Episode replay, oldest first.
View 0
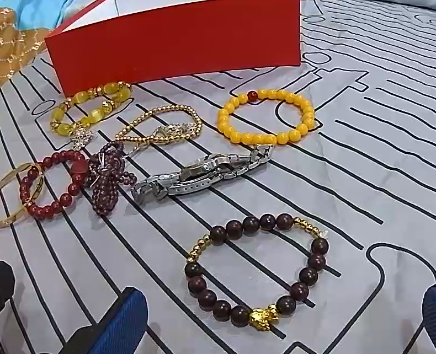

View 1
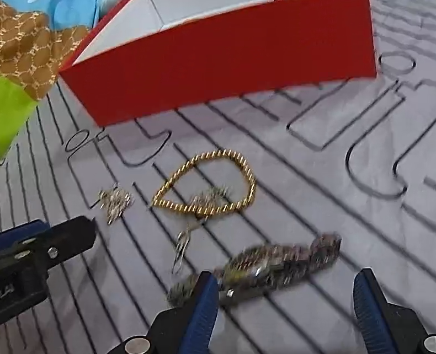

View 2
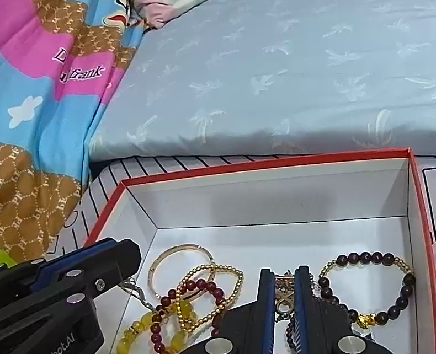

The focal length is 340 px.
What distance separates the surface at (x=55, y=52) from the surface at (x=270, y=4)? The distance is about 418 mm.
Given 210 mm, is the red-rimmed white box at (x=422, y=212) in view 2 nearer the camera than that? yep
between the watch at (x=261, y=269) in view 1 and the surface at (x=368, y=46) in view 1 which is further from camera That's the surface at (x=368, y=46) in view 1.
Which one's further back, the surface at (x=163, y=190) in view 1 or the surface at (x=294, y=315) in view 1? The farther one is the surface at (x=163, y=190) in view 1.
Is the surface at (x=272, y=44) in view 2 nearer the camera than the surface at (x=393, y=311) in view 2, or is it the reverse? That would be the surface at (x=393, y=311) in view 2.
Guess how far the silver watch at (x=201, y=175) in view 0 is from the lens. Estimated at 186 mm.
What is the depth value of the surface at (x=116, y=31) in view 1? The depth is 308 mm.
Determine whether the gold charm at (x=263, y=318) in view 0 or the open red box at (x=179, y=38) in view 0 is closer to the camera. The gold charm, by the look of it.
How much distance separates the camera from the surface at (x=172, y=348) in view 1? Estimated at 80 mm.
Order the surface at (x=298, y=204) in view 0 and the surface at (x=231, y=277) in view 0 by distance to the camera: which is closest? The nearer one is the surface at (x=231, y=277) in view 0.
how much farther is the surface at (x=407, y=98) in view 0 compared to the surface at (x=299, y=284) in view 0 87 mm farther.
